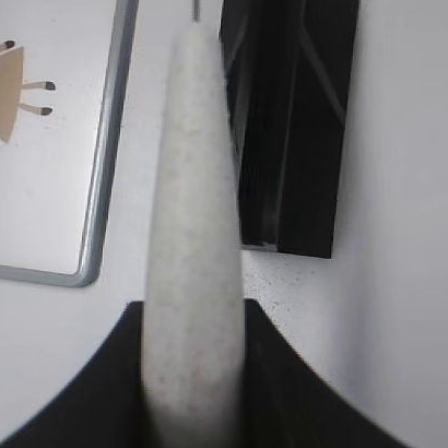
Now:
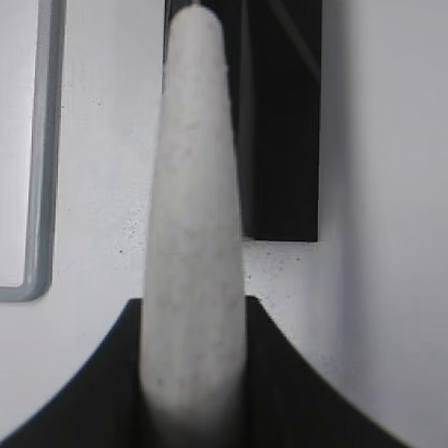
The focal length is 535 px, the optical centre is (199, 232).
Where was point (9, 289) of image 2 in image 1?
[63, 275]
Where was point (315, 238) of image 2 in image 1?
[329, 255]
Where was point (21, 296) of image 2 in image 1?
[73, 283]
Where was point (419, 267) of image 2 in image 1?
[416, 288]
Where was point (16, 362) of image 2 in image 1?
[63, 340]
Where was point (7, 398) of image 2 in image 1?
[51, 370]
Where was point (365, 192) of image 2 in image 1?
[375, 221]
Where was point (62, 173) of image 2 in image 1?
[117, 181]
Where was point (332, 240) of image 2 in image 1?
[344, 259]
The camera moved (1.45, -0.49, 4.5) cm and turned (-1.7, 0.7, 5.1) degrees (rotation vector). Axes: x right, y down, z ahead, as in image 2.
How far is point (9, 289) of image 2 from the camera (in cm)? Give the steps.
Same point in image 1: (63, 275)
Lens distortion: small
Corrected for the turn = (63, 275) rotated by (1.7, -0.7, -5.1) degrees = (60, 271)
Disparity in x = 60 − 9 = 51 px
Pixels from centre = 60 − 199 = -139 px
Depth = (focal length × move right − pixels from centre × move ahead) / disparity = (535 × 1.45 − (-139) × 4.5) / 51 = (775.75 − (-625.5)) / 51 = 1401.25 / 51 = 27.5 cm
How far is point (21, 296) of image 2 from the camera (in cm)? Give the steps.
Same point in image 1: (73, 283)
Lens distortion: small
Corrected for the turn = (73, 283) rotated by (1.7, -0.7, -5.1) degrees = (71, 278)
Disparity in x = 71 − 21 = 50 px
Pixels from centre = 71 − 199 = -128 px
Depth = (focal length × move right − pixels from centre × move ahead) / disparity = (535 × 1.45 − (-128) × 4.5) / 50 = (775.75 − (-576)) / 50 = 1351.75 / 50 = 27.0 cm
